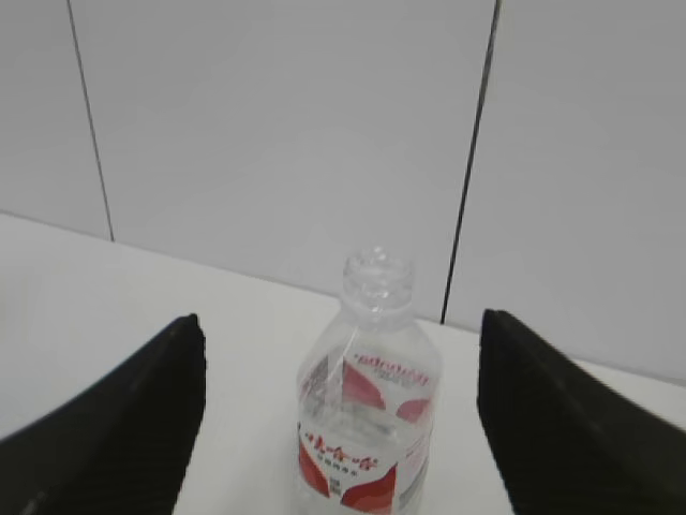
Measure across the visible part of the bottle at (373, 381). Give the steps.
Real size ≈ 6.3 cm
Edges: (297, 381), (438, 381)
Size in the image = 438 − 297 = 141 px
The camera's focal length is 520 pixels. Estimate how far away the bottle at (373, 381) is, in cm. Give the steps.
Distance = focal length × real size ÷ size in the image = 520 × 6.3 ÷ 141 = 23.2 cm
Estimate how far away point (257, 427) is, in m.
0.417
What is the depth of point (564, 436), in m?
0.077
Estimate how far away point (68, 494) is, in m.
0.064
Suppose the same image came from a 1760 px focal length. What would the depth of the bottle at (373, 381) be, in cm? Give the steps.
Distance = focal length × real size ÷ size in the image = 1760 × 6.3 ÷ 141 = 78.6 cm
